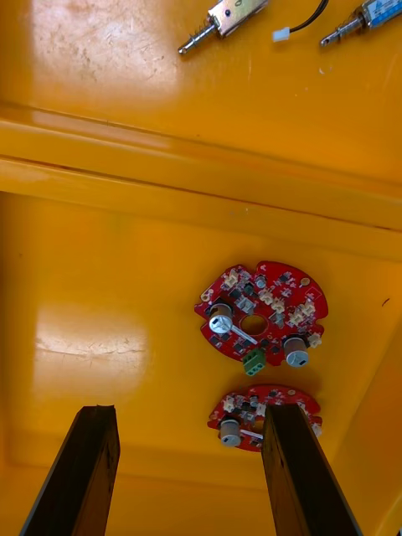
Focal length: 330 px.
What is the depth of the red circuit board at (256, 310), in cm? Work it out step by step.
Physical size ≈ 8.6 cm
Edge pixels: (199, 303), (318, 319)
Size in pixels = √((318 − 199)² + (319 − 303)²) = 120 px
Depth = focal length × physical size ÷ size in pixels = 330 × 8.6 ÷ 120 = 23.6 cm
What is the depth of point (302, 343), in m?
0.239
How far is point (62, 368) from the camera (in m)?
0.265
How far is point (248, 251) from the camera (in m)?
0.230
